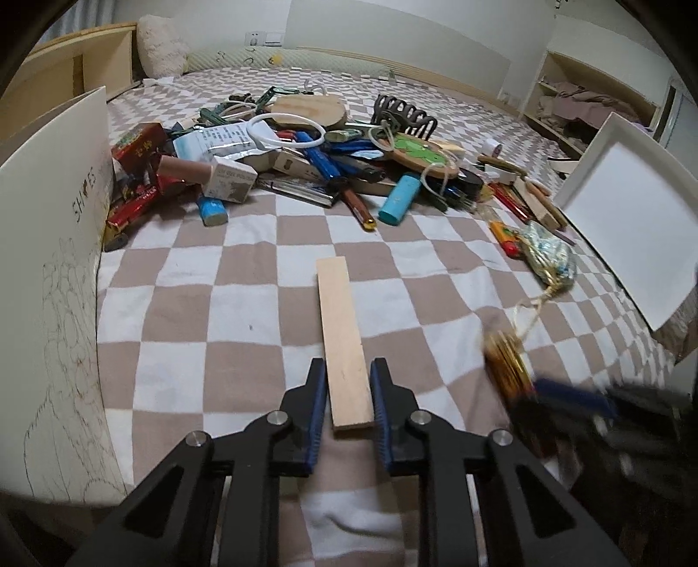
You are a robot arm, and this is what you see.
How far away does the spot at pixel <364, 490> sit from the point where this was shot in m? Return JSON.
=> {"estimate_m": 0.090}
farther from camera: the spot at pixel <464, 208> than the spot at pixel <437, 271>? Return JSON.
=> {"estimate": true}
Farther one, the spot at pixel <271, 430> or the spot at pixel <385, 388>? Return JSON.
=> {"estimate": "spot at pixel <385, 388>"}
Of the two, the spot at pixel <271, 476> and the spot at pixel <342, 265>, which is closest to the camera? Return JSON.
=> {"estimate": "spot at pixel <271, 476>"}
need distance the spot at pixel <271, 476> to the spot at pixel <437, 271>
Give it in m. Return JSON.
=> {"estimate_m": 0.165}
